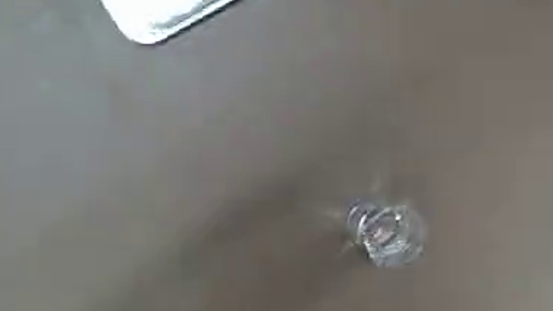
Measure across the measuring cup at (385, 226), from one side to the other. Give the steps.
True size ≈ 5.7 cm
Opposite edges: (385, 203), (385, 266)
Size in the image = 266 - 203 = 63 px
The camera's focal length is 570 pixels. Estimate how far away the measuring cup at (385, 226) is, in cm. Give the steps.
Distance = focal length · true size / size in the image = 570 · 5.7 / 63 = 51.6 cm
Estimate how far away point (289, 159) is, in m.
0.471
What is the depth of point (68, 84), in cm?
41.5
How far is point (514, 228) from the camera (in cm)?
54.5
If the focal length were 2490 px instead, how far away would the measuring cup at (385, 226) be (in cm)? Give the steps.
Distance = focal length · true size / size in the image = 2490 · 5.7 / 63 = 225.3 cm
